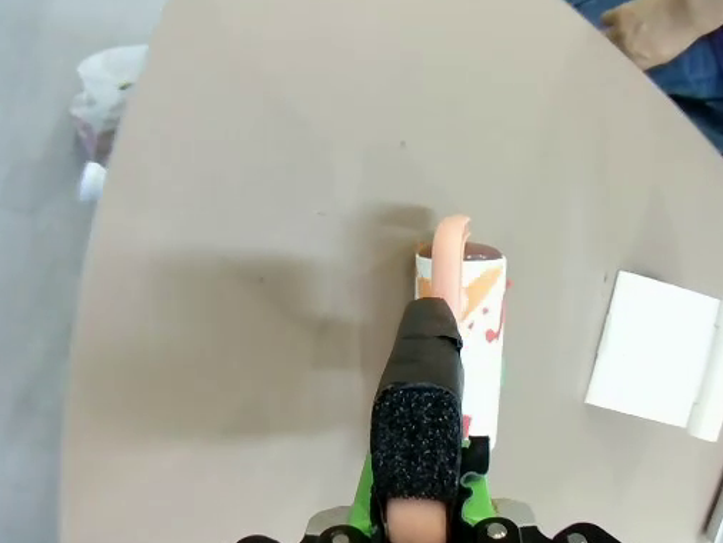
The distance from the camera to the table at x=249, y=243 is 22.2 cm.
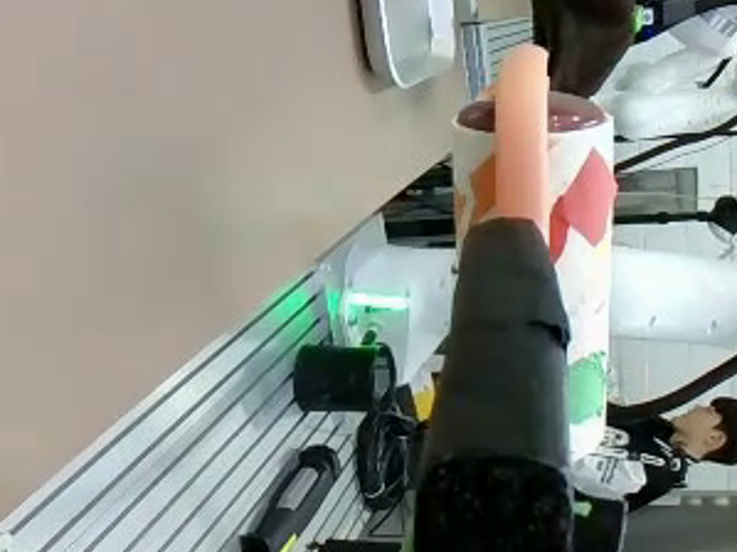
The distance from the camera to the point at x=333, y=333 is 112.2 cm.
